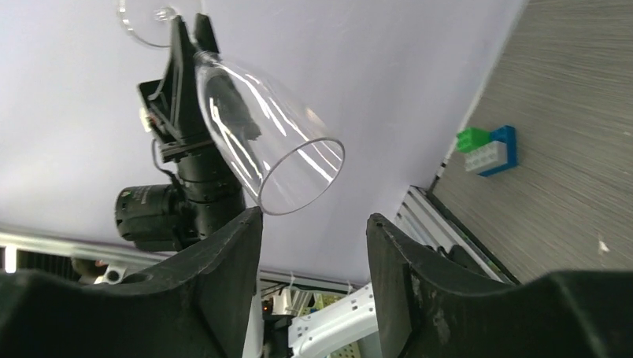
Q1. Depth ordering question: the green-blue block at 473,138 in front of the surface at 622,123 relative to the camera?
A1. nope

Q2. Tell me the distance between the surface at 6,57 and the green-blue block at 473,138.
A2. 29.7 in

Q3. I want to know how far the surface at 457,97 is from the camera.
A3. 27.6 in

